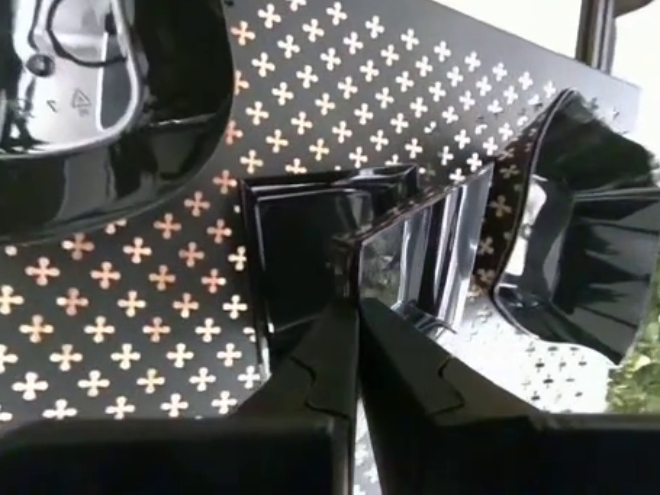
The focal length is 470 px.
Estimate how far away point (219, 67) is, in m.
0.124
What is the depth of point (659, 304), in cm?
24.3
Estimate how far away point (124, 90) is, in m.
0.124
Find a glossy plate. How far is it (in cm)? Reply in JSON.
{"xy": [573, 289], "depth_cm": 20.6}
